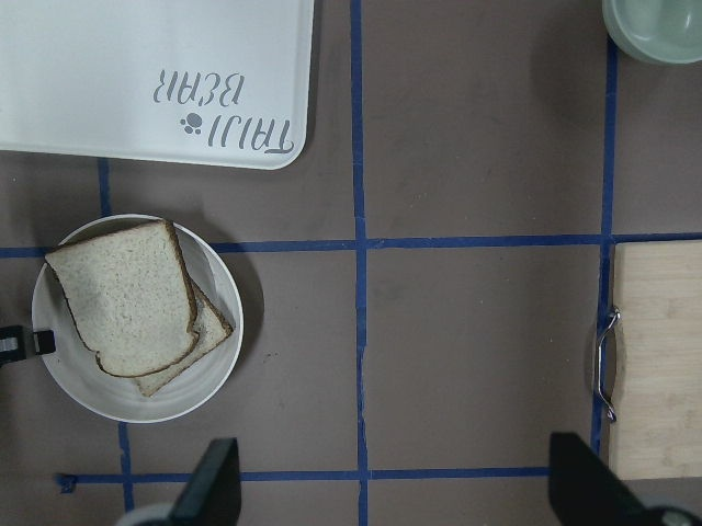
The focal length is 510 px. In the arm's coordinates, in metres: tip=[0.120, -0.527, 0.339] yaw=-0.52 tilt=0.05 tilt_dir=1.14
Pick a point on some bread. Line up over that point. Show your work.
Bread: pixel (125, 282)
Spot straight below the gripper: (368, 298)
Error right in the image ≈ -0.218 m
Error up in the image ≈ 0.025 m
Image right, in the arm's axes = (cos(yaw), sin(yaw)) = (cos(-0.52), sin(-0.52)) = (0.868, -0.497)
Image up, in the arm's axes = (-sin(yaw), cos(yaw)) = (0.497, 0.868)
Move = error right × image right + error up × image up = -0.218 × (0.868, -0.497) + 0.025 × (0.497, 0.868) = (-0.177, 0.130) m
Goal = tip + move = (0.120, -0.527) + (-0.177, 0.130) = (-0.057, -0.397) m
Length of the move = √((-0.177)² + 0.130²) = 0.220 m
Already lined up (within 0.02 m)? 0.220 ≥ 0.02, so no
